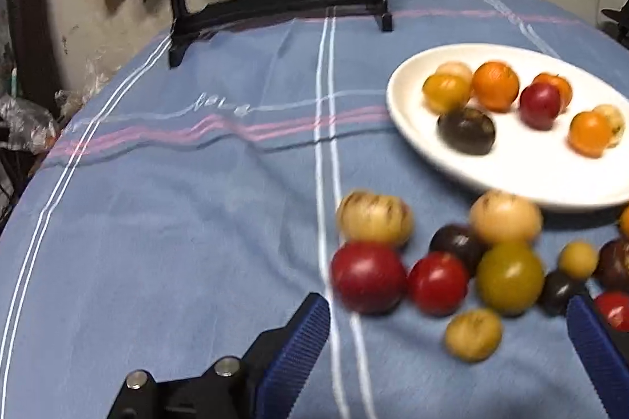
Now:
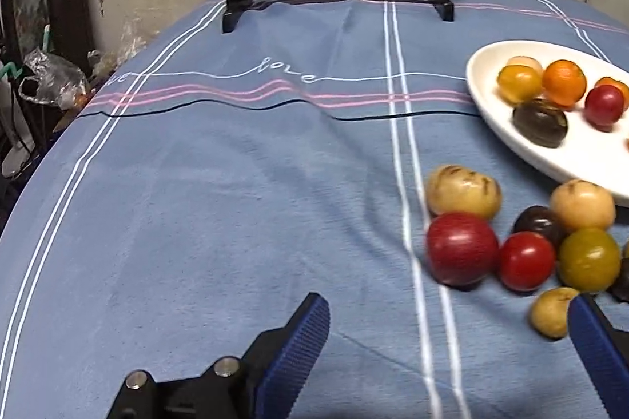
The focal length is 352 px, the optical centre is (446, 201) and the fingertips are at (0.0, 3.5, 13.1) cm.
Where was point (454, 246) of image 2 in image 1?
[355, 277]
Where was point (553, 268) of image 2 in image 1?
[469, 288]
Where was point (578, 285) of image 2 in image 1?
[496, 305]
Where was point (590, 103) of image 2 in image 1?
[524, 102]
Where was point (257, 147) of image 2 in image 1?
[191, 187]
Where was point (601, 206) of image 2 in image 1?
[520, 218]
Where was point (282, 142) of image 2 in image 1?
[212, 180]
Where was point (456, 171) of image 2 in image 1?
[360, 198]
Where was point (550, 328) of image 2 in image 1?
[466, 351]
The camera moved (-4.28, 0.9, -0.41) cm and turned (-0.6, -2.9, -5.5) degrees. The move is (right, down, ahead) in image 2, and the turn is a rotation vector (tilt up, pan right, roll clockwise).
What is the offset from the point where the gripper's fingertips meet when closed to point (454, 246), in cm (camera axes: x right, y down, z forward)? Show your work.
Same point in image 1: (355, 277)
Lens distortion: small
Corrected for the turn = (355, 277) rotated by (0.6, 2.9, 5.5) degrees = (367, 264)
Parallax in x = 367 - 454 = -87 px
Pixels from centre = 367 - 446 = -79 px
Depth = (focal length · move right - pixels from centre · move ahead) / parallax = (352 · (-4.28) - (-79) · (-0.41)) / (-87) = (-1506.56 - 32.39) / (-87) = -1538.95 / (-87) = 17.7 cm
Right of the camera = (x - centre x) · depth / focal length = (454 - 446) · 17.7 / 352 = 0.4 cm
Down from the camera = (y - centre y) · depth / focal length = (246 - 201) · 17.7 / 352 = 2.3 cm
From the fingertips = (right, down, depth) - fingertips = (0.4, 2.3, 17.7) - (0.0, 3.5, 13.1) = (0.4, -1.2, 4.6) cm
Would closing now pinch that exact spot? no
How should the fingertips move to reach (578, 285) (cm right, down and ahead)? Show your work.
Same point in image 1: (496, 305)
Lens distortion: too large to triangulate
Depth ≈ 17.9 cm
Right of the camera ≈ 7.2 cm
Down from the camera ≈ 4.6 cm
From the fingertips = (right, down, depth) - fingertips = (7.2, 4.6, 17.9) - (0.0, 3.5, 13.1) = (7.2, 1.1, 4.8) cm
Would closing now pinch that exact spot? no
